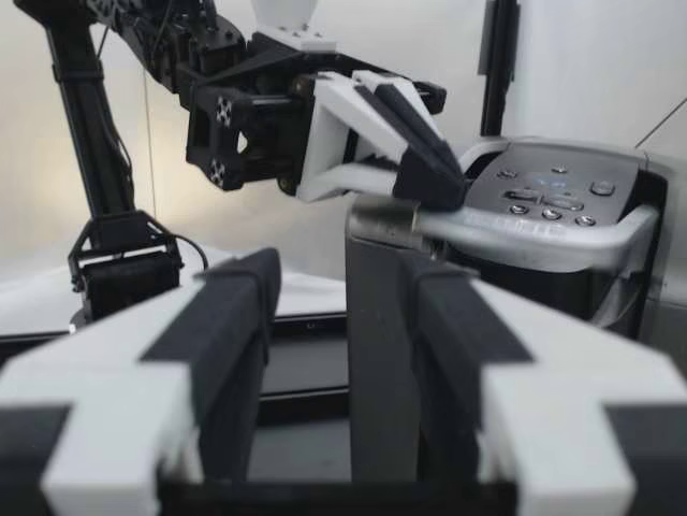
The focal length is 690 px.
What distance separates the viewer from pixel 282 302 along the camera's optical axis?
0.93 meters

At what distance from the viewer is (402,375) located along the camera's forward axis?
16.93 inches

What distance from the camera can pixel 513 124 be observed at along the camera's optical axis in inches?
35.06

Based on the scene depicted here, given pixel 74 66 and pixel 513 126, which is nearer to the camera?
pixel 74 66

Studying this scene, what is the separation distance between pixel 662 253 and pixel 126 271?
0.44 meters

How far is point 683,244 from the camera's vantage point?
363mm

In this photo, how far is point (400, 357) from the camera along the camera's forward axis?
1.396 feet

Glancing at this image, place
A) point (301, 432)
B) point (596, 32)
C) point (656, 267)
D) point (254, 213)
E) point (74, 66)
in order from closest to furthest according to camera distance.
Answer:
point (656, 267)
point (74, 66)
point (301, 432)
point (596, 32)
point (254, 213)

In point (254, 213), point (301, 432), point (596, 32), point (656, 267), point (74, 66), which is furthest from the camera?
point (254, 213)

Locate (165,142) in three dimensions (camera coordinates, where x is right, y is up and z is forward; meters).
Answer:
(-0.248, 0.179, 0.972)

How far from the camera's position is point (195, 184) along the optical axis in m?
0.99

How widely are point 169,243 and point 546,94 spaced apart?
1.683 feet

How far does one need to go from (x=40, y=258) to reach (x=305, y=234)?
372 mm

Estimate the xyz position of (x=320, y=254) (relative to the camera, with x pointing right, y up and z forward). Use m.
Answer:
(-0.030, 0.021, 1.010)

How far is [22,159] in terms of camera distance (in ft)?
2.94

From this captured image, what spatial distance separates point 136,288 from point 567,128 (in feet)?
1.85

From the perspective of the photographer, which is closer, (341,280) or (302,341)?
(302,341)

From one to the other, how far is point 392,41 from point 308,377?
440 mm

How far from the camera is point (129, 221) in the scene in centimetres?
61.7

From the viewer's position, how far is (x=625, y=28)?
0.80m

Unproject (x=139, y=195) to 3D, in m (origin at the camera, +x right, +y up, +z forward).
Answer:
(-0.296, 0.107, 1.004)

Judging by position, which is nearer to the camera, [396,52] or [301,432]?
[301,432]

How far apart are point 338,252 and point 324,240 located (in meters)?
0.03
